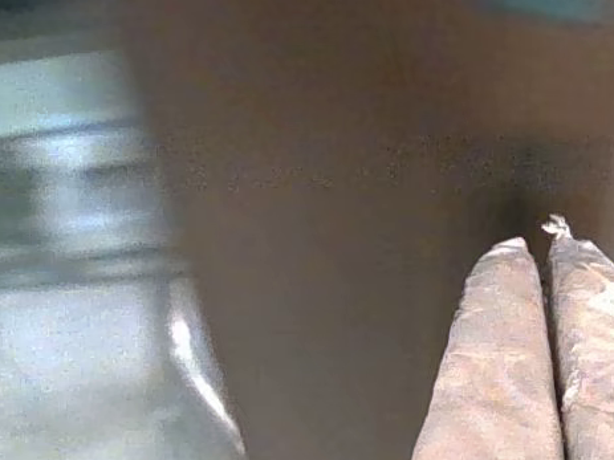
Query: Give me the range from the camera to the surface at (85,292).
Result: roughly 1.549 m
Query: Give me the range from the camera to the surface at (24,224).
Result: roughly 1.670 m
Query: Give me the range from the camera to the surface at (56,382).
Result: roughly 1.422 m
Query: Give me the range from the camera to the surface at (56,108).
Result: roughly 1.755 m
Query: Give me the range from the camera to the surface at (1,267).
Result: roughly 1.601 m
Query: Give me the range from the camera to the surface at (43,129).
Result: roughly 1.780 m
